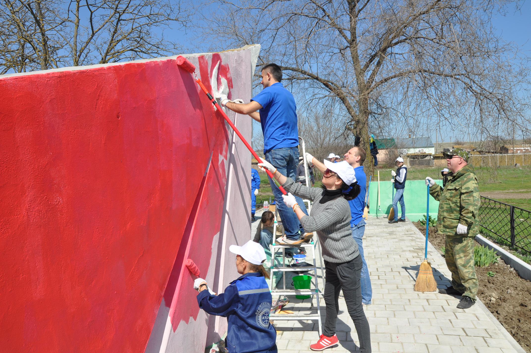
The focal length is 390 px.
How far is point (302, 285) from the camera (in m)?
5.398
